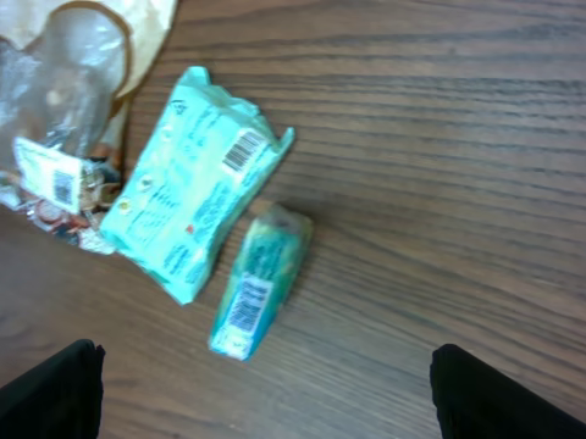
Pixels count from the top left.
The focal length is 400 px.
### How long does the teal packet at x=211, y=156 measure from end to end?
12.1 cm or so.

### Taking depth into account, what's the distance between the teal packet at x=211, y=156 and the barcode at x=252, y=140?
Straight line: 2.5 cm.

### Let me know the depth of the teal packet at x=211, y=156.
The camera is 22.4 cm from the teal packet at x=211, y=156.

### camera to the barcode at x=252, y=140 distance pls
21.9 cm or so.

